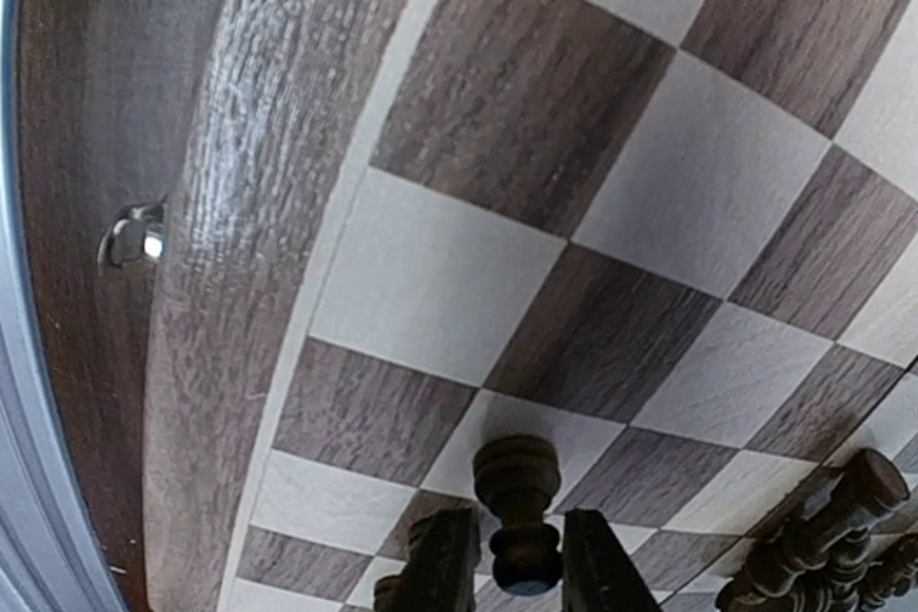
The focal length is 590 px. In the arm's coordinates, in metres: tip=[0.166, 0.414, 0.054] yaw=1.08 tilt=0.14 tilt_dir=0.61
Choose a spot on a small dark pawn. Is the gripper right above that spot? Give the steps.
Small dark pawn: at (518, 475)
Going straight down, the gripper lands at: (518, 538)
Gap right in the image ≈ 0.001 m
Gap up in the image ≈ 0.007 m
Image right, in the arm's axes = (cos(yaw), sin(yaw)) = (cos(1.08), sin(1.08)) = (0.471, 0.882)
Image up, in the arm's axes = (-sin(yaw), cos(yaw)) = (-0.882, 0.471)
Move = gap right · image right + gap up · image up = 0.001 · (0.471, 0.882) + 0.007 · (-0.882, 0.471) = (-0.006, 0.004) m
Target = tip + move = (0.166, 0.414) + (-0.006, 0.004) = (0.160, 0.418) m
Distance to move = √((-0.006)² + 0.004²) = 0.007 m
Lined up (within 0.02 m)? 0.007 < 0.02, so yes
